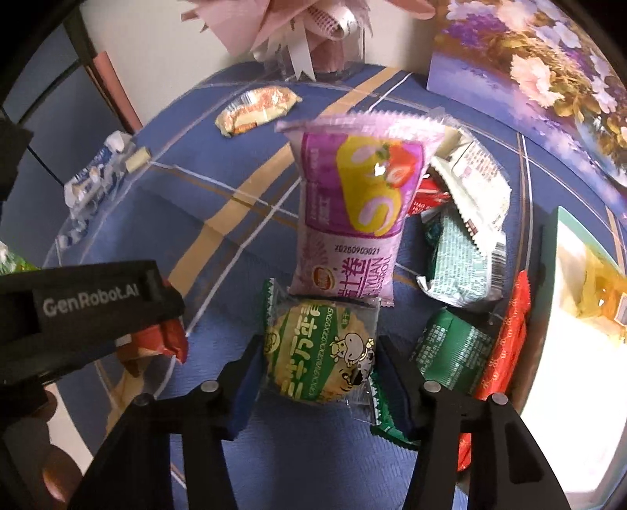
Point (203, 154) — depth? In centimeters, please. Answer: 23.0cm
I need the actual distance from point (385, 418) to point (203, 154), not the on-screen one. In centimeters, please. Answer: 29.5cm
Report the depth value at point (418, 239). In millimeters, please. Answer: 157mm
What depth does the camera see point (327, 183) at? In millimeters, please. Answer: 82mm
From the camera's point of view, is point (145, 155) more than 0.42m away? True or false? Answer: false
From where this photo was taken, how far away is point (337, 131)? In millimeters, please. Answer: 76mm
